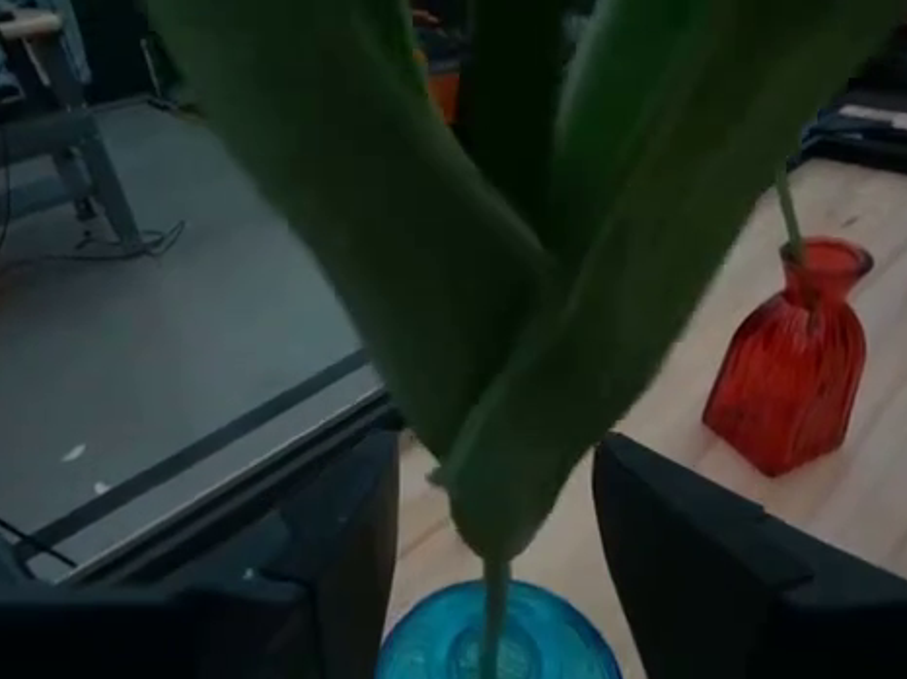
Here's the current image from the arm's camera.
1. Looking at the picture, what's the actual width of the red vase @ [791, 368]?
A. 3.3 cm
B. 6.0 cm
B.
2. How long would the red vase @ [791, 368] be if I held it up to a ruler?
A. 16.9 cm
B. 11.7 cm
B.
